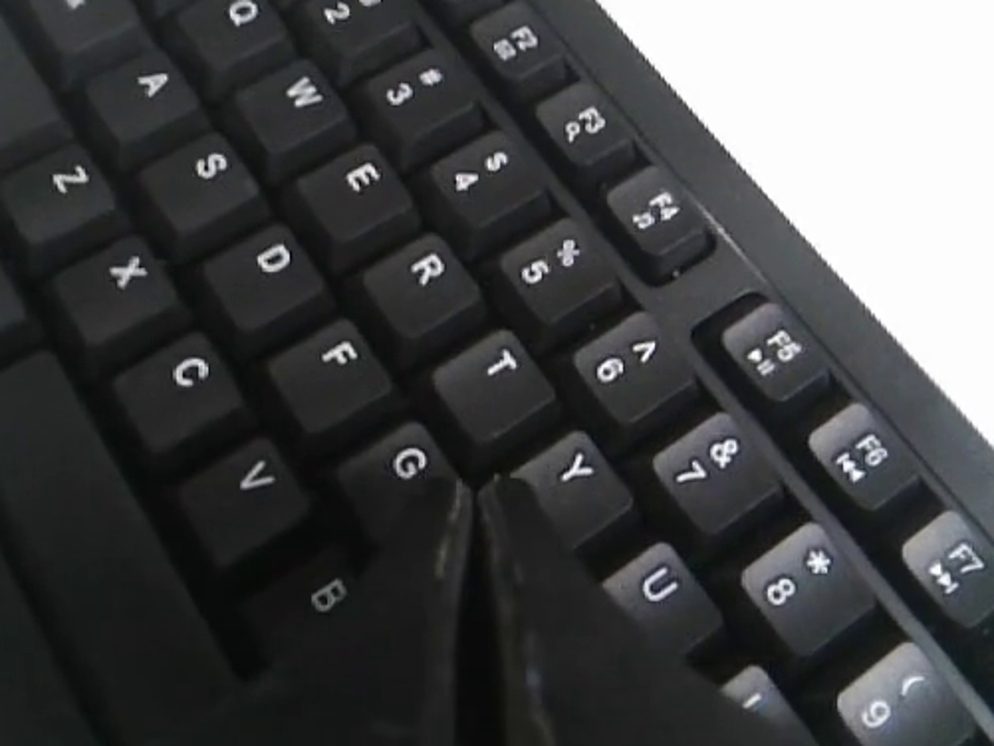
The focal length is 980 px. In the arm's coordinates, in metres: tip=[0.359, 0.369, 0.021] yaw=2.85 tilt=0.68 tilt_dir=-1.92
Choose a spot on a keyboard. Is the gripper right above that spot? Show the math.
Keyboard: at (318, 207)
Going straight down, the gripper lands at: (466, 607)
Error right in the image ~ -0.024 m
Error up in the image ~ 0.059 m
Image right, in the arm's axes = (cos(yaw), sin(yaw)) = (cos(2.85), sin(2.85)) = (-0.958, 0.287)
Image up, in the arm's axes = (-sin(yaw), cos(yaw)) = (-0.287, -0.958)
Move = error right * image right + error up * image up = -0.024 * (-0.958, 0.287) + 0.059 * (-0.287, -0.958) = (0.006, -0.063) m
Target = tip + move = (0.359, 0.369) + (0.006, -0.063) = (0.365, 0.306) m
Distance to move = sqrt(0.006**2 + (-0.063)**2) = 0.063 m
Lined up (within 0.02 m)? 0.063 >= 0.02, so no
